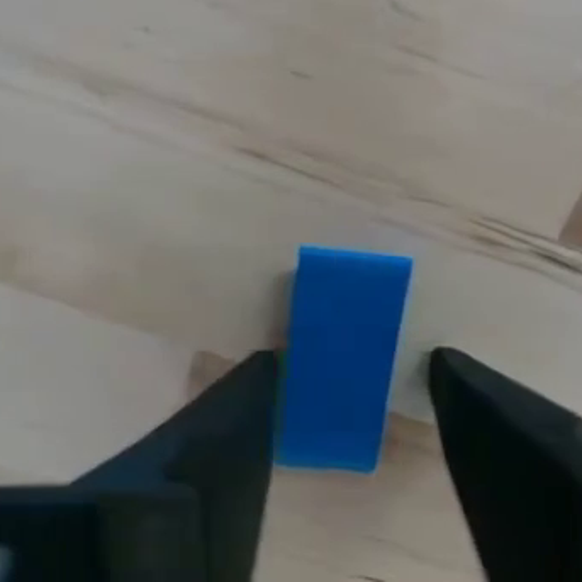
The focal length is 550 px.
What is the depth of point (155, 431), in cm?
7.0
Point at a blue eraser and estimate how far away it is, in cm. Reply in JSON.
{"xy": [352, 284], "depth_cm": 9.1}
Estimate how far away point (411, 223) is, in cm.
9.2
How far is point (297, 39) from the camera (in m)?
0.083
